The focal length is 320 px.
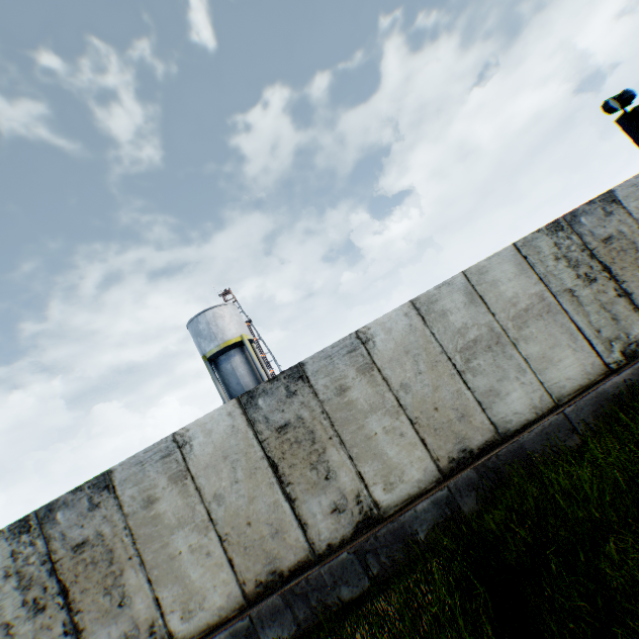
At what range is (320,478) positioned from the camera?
5452 mm

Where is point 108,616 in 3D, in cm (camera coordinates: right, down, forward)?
(-326, 460, 500)

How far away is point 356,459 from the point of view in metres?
5.52

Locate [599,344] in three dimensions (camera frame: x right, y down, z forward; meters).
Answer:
(5.17, 0.47, 5.98)

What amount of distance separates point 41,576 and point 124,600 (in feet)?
4.56

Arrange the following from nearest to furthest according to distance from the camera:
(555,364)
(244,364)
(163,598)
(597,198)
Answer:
(163,598), (555,364), (597,198), (244,364)

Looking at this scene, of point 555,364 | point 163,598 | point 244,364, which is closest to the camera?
point 163,598

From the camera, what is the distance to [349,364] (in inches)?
232

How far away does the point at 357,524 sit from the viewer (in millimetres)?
5297

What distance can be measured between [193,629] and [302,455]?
2991 mm

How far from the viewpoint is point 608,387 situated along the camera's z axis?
5763 mm

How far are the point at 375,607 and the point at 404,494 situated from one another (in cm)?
154

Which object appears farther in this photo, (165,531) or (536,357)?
(536,357)

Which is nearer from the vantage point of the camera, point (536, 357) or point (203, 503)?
point (203, 503)

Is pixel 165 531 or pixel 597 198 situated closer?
pixel 165 531

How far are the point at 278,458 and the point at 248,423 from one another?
796mm

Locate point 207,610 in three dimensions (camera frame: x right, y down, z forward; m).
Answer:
(-1.74, 4.52, 5.02)

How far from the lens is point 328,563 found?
5133 mm

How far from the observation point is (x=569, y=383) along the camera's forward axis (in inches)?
229

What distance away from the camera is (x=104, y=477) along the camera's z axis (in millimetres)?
5457

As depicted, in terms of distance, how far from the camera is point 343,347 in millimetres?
5967

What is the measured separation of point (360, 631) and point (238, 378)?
20.2 m

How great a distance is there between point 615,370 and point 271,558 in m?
6.83
